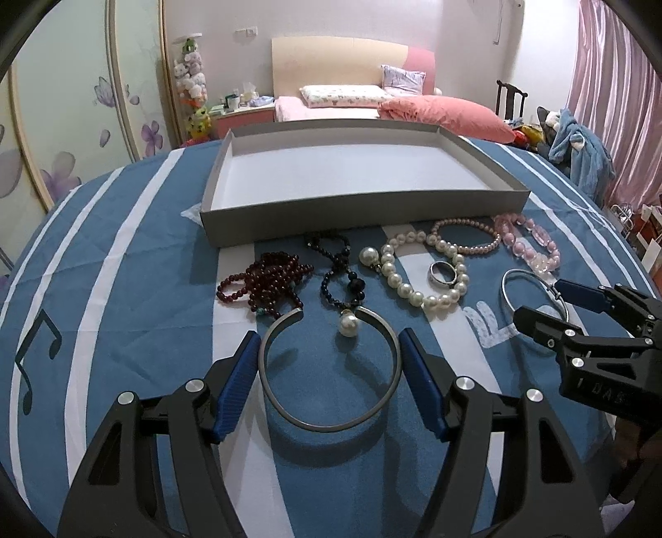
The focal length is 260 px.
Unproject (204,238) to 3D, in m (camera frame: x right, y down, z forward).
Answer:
(-0.105, -0.026, 0.194)

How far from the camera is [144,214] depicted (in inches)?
8.70

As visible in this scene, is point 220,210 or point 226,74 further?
point 226,74

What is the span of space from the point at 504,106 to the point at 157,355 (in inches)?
123.20

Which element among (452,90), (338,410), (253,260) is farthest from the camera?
(452,90)

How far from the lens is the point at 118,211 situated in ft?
0.749

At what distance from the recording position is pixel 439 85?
1936mm

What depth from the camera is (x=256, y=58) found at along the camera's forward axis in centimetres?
148.9

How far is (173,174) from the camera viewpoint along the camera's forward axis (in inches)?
11.12

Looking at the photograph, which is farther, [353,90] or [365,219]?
[353,90]

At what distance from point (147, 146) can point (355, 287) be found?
1803mm

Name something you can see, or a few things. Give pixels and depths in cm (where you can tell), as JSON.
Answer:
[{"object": "open gray cuff", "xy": [331, 426]}, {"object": "gray tray", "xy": [352, 209], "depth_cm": 18.6}, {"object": "pearl pendant", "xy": [347, 325], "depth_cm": 13.7}, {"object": "striped counter", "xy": [123, 289], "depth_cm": 15.4}]

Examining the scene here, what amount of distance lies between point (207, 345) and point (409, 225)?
18.1 centimetres

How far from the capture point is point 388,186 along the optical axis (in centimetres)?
25.4

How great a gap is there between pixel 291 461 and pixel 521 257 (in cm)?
24.5

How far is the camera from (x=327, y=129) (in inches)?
12.71

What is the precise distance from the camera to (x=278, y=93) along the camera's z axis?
67.79 inches

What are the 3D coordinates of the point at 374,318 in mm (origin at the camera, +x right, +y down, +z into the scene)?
(23, 26, 129)
